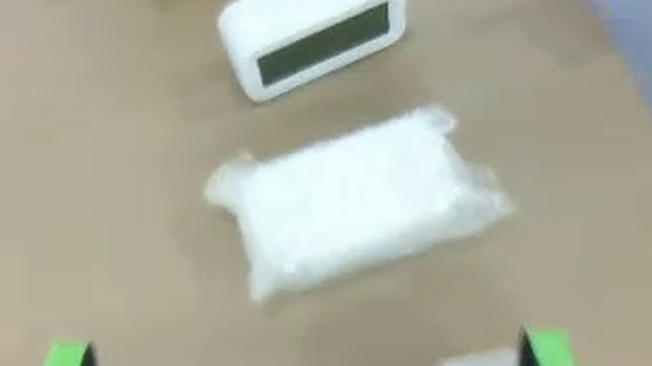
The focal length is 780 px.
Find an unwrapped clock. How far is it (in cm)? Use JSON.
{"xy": [312, 24], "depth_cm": 54.6}
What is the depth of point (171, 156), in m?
0.59
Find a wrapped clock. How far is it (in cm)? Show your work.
Position in the image: (354, 198)
Edges: (241, 234), (466, 162)
Size in the image = sqrt((466 - 241)**2 + (234 - 162)**2) = 236 px
Real size ~ 15.4 cm
Distance = focal length * real size / size in the image = 780 * 15.4 / 236 = 50.9 cm
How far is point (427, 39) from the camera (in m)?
0.61
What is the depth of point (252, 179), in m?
0.51
